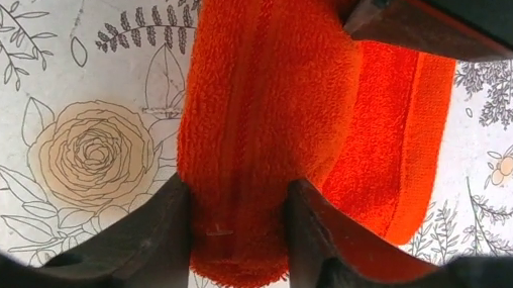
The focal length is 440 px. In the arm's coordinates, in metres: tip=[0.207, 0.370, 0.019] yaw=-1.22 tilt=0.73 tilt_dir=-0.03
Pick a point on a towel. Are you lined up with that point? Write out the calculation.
Towel: at (280, 67)
Spot straight below the gripper: (238, 178)
Error right in the picture ~ 0.005 m
Error up in the picture ~ 0.040 m
Picture right, in the arm's axes = (cos(yaw), sin(yaw)) = (cos(-1.22), sin(-1.22)) = (0.344, -0.939)
Picture up, in the arm's axes = (-sin(yaw), cos(yaw)) = (0.939, 0.344)
Move = error right * picture right + error up * picture up = 0.005 * (0.344, -0.939) + 0.040 * (0.939, 0.344) = (0.039, 0.009) m
Target = tip + move = (0.207, 0.370) + (0.039, 0.009) = (0.246, 0.379) m
Distance to move = sqrt(0.039**2 + 0.009**2) = 0.040 m
Lined up (within 0.02 m)? 0.040 >= 0.02, so no
